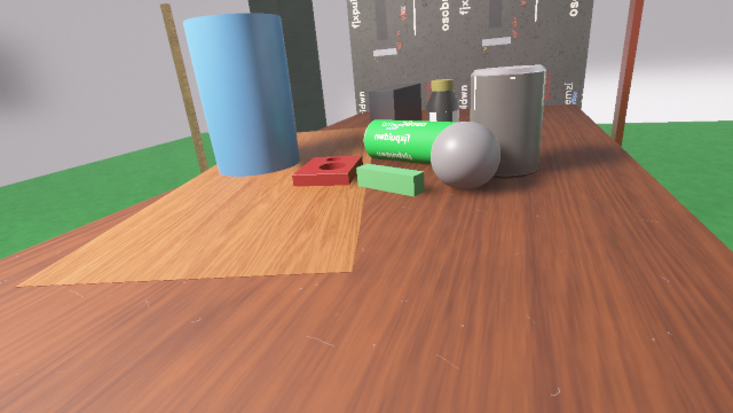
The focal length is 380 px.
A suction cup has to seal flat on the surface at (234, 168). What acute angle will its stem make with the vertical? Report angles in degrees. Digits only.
88

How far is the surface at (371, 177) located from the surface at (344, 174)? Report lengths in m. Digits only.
0.04

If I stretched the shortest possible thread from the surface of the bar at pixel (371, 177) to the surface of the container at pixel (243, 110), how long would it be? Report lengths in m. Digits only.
0.14

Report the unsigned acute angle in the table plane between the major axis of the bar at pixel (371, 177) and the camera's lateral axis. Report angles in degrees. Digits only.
41

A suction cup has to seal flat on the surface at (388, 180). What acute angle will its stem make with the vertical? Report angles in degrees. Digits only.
90

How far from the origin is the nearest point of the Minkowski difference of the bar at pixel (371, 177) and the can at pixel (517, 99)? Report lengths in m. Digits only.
0.07

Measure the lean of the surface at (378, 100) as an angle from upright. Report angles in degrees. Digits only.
0

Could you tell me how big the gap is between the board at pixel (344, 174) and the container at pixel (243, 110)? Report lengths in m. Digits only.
0.04

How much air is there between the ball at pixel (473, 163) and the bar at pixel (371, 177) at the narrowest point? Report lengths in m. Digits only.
0.01

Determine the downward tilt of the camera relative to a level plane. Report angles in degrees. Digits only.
21

